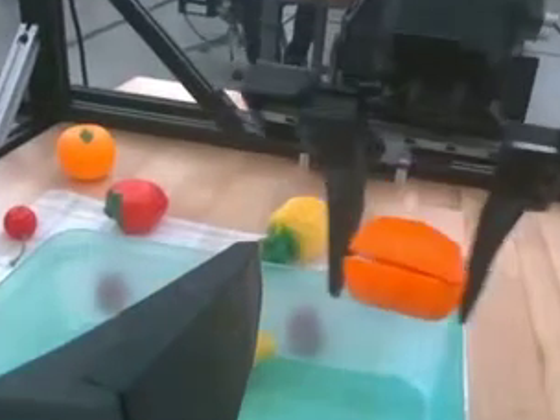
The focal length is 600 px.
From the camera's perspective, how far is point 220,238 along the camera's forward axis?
51.7cm

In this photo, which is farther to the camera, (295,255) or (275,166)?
(275,166)

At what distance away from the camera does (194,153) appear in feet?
2.19

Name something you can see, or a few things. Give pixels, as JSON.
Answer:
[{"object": "tupperware", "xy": [157, 275]}]

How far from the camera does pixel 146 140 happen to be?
68.8cm

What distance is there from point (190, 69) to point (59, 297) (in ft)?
1.10

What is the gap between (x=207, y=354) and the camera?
84mm

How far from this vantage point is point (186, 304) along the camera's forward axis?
86mm

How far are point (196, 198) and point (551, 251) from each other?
1.109 feet

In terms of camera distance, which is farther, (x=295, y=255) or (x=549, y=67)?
(x=549, y=67)

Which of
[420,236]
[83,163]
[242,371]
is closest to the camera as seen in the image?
[242,371]

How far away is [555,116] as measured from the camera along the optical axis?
10.663 feet

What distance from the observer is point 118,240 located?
397 mm

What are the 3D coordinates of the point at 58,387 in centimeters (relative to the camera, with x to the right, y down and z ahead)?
(-2.3, 1.8, 6.6)

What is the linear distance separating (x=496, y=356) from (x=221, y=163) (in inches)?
14.15

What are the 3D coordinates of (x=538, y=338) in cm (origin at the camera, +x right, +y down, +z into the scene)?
(19.2, 9.5, 42.4)

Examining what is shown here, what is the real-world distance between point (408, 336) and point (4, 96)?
1.655 ft

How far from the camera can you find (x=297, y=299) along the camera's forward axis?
0.38 metres
